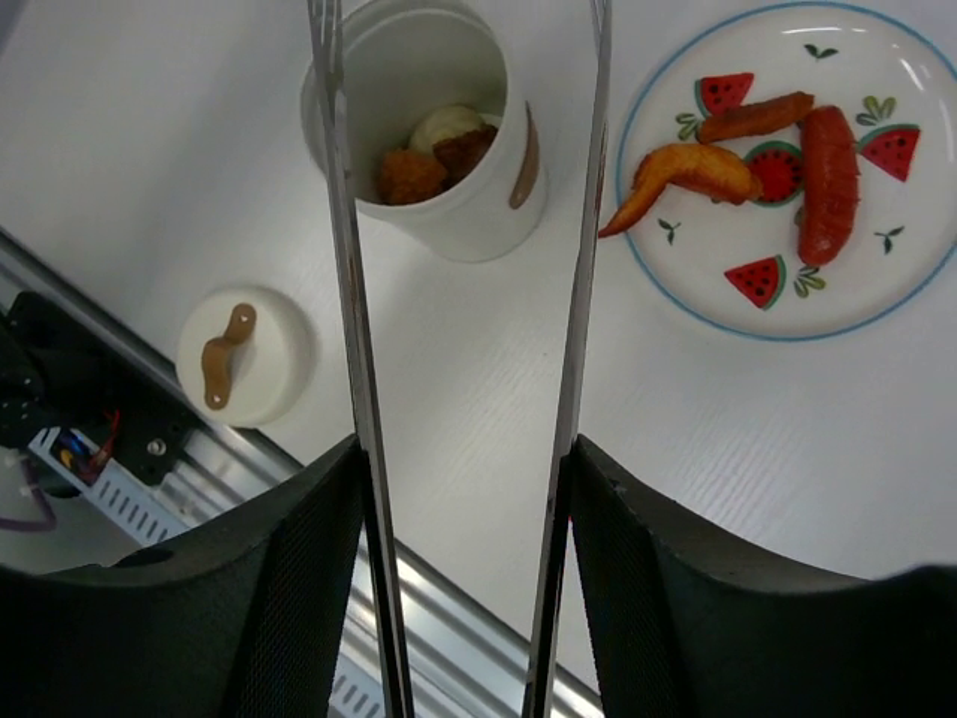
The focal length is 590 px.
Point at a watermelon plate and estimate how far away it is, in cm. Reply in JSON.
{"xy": [838, 284], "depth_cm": 35.9}
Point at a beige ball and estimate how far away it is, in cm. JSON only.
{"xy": [446, 127], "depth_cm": 36.1}
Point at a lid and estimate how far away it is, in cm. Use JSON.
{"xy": [239, 350], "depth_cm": 42.9}
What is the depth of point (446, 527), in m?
0.42
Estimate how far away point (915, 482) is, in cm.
35.8
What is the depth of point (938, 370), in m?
0.35
